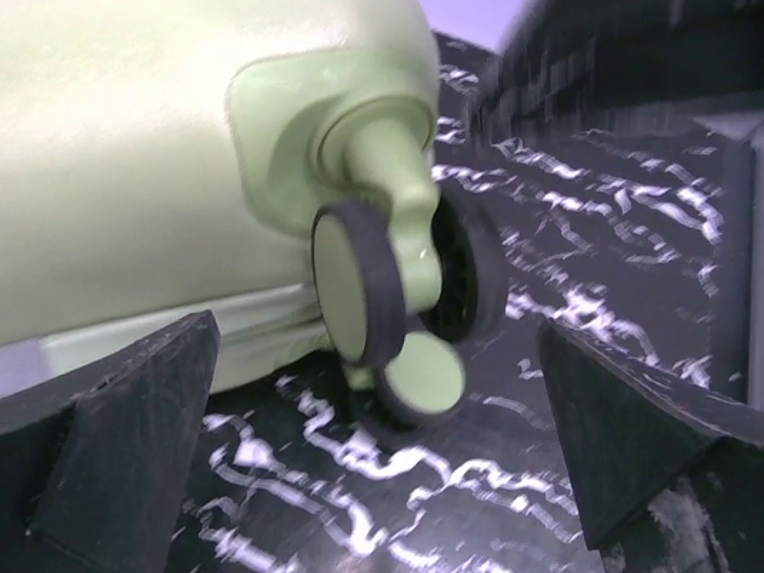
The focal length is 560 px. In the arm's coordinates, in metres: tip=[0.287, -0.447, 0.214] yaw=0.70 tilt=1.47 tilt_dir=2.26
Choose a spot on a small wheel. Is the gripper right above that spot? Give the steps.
Small wheel: at (469, 307)
Where the gripper would land: (372, 366)
Offset right in the image ≈ 0.031 m
Offset up in the image ≈ 0.023 m
Image right, in the arm's axes = (cos(yaw), sin(yaw)) = (cos(0.70), sin(0.70)) = (0.765, 0.644)
Image up, in the arm's axes = (-sin(yaw), cos(yaw)) = (-0.644, 0.765)
Move = offset right × image right + offset up × image up = 0.031 × (0.765, 0.644) + 0.023 × (-0.644, 0.765) = (0.009, 0.038) m
Target = tip + move = (0.287, -0.447) + (0.009, 0.038) = (0.296, -0.409) m
Distance to move = √(0.009² + 0.038²) = 0.039 m
Lined up (within 0.02 m)? 0.039 ≥ 0.02, so no
